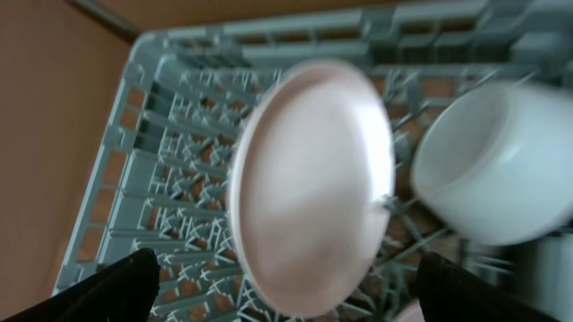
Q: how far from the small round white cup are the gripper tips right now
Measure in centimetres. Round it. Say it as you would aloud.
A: fifteen centimetres
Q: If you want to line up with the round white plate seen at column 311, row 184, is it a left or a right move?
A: right
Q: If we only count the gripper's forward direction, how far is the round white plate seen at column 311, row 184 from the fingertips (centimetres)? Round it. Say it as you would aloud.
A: fourteen centimetres
